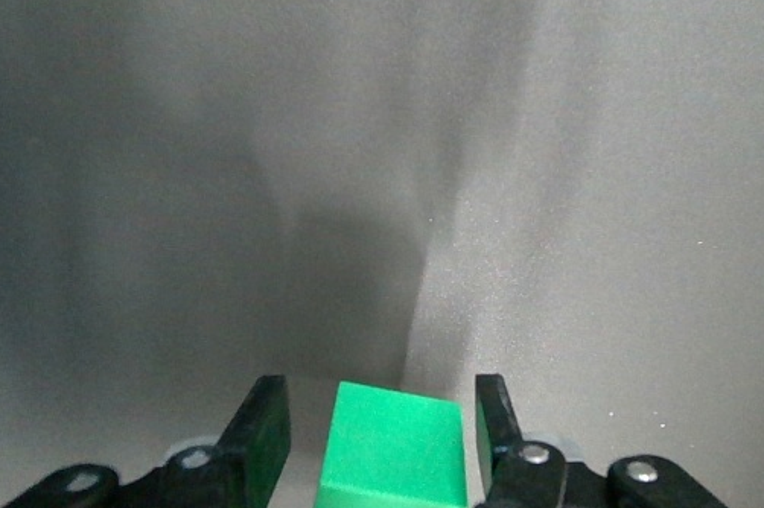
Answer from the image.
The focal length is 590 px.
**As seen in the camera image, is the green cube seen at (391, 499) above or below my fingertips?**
below

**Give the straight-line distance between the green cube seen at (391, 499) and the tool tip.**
approx. 0.028 m

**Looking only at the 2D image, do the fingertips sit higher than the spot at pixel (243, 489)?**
yes

